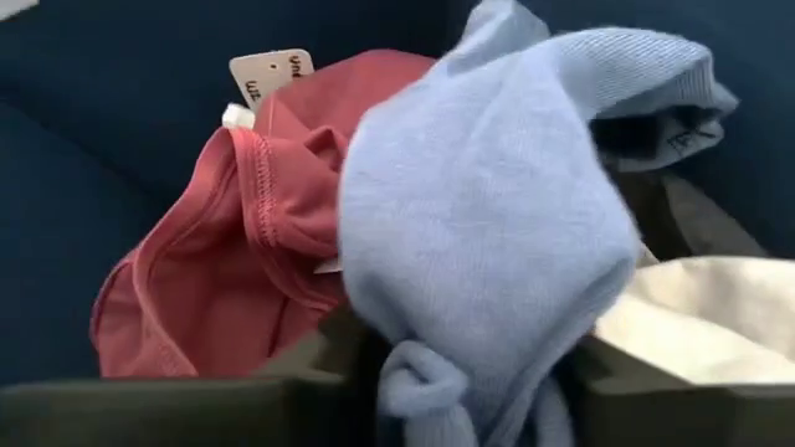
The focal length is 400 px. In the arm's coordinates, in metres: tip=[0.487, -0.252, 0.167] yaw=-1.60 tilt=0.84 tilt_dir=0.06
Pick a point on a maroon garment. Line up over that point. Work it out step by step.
Maroon garment: at (213, 273)
Going straight down, the gripper lands at: (438, 295)
Error right in the image ≈ -0.078 m
Error up in the image ≈ 0.016 m
Image right, in the arm's axes = (cos(yaw), sin(yaw)) = (cos(-1.60), sin(-1.60)) = (-0.029, -1.000)
Image up, in the arm's axes = (-sin(yaw), cos(yaw)) = (1.000, -0.029)
Move = error right × image right + error up × image up = -0.078 × (-0.029, -1.000) + 0.016 × (1.000, -0.029) = (0.018, 0.078) m
Target = tip + move = (0.487, -0.252) + (0.018, 0.078) = (0.505, -0.174) m
Length of the move = √(0.018² + 0.078²) = 0.080 m
Lined up before moving (within 0.02 m)? 0.080 ≥ 0.02, so no
